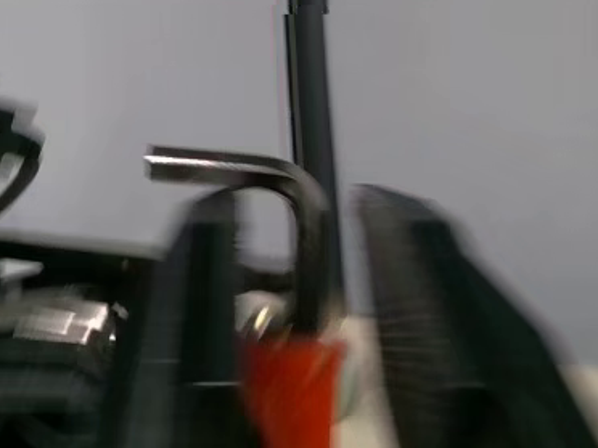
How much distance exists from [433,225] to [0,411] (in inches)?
2.77

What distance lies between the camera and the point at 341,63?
0.836m

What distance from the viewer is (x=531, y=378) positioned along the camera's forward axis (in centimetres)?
6.9

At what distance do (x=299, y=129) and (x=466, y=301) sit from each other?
76.2cm

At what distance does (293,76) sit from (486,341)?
2.586 ft

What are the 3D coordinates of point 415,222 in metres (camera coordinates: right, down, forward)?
(0.015, 0.000, 0.087)

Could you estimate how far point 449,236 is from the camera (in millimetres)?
85

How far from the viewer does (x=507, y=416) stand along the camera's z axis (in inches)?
2.59

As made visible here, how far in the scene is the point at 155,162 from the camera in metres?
0.113

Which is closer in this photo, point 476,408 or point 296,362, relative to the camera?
point 476,408

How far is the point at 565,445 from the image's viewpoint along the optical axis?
0.064 m

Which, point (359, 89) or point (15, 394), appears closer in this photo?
point (15, 394)

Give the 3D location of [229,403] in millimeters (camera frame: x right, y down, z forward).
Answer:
(-7, 19, 66)

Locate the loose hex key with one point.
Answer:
[309, 241]

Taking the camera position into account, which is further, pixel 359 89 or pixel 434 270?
pixel 359 89

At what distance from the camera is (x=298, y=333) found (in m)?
0.099

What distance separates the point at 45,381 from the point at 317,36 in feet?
2.525

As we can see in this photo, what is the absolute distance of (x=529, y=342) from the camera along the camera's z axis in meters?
0.073
